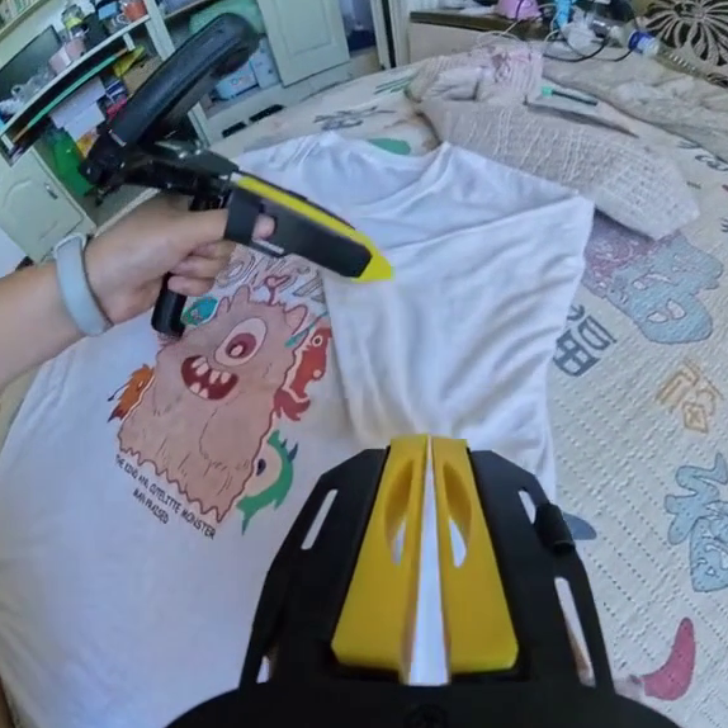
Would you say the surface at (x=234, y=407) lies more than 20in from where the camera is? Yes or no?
no
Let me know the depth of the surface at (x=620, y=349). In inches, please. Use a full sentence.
The estimated depth of the surface at (x=620, y=349) from the camera is 7.7in.
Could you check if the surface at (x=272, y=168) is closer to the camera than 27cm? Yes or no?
no
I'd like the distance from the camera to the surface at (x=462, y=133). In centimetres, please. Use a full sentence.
The z-distance from the camera to the surface at (x=462, y=133) is 31.0cm.
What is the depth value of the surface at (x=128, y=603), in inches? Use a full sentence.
Seen from the camera, the surface at (x=128, y=603) lies at a depth of 7.0in.
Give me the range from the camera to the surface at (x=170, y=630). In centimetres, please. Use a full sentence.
Measured from the camera, the surface at (x=170, y=630) is 16.3cm away.
